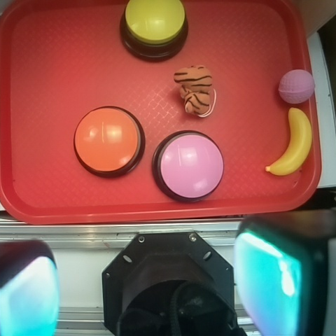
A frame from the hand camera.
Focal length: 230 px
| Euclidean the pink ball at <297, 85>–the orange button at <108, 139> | 229 millimetres. |
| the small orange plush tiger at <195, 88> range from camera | 262 millimetres. |
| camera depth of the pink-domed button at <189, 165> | 261 millimetres. |
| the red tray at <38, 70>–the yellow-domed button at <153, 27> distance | 156 millimetres. |
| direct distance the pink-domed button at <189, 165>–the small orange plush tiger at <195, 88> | 86 millimetres. |
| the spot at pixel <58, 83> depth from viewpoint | 282 millimetres. |
